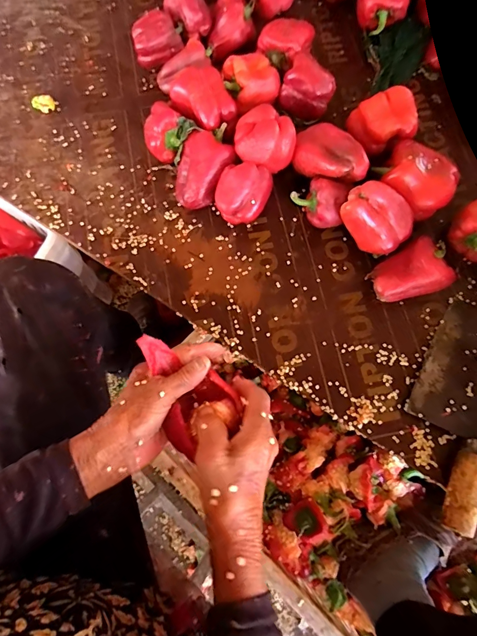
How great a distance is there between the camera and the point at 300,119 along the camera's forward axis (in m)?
0.527

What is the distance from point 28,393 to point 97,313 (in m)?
0.127

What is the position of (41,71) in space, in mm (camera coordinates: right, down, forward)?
(-304, -380, 574)

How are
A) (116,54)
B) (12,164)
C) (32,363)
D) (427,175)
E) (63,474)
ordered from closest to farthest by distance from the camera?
(63,474) → (32,363) → (427,175) → (12,164) → (116,54)

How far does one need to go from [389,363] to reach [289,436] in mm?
173

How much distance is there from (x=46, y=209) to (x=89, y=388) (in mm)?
272

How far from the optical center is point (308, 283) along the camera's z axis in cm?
47.3

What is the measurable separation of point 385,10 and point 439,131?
20.0cm

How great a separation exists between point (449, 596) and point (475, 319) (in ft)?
1.053

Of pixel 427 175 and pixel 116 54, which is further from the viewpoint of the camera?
pixel 116 54

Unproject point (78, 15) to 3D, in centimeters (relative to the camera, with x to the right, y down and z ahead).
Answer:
(-26.1, -49.4, 60.7)

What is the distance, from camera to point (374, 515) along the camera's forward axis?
0.454 meters

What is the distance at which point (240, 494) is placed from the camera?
0.263m

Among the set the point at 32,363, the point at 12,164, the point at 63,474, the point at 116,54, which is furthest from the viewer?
the point at 116,54

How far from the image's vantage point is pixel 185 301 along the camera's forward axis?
47.2 centimetres

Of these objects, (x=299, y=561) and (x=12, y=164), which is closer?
(x=299, y=561)

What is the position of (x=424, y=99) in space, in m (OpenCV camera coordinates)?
(0.274, -0.322, 0.547)

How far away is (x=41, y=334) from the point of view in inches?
14.21

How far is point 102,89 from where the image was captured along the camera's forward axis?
56.2cm

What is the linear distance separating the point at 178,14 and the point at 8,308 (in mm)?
486

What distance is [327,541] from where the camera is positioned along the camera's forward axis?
448 mm

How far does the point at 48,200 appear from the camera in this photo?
51.0 centimetres

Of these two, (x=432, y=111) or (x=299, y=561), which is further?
(x=432, y=111)
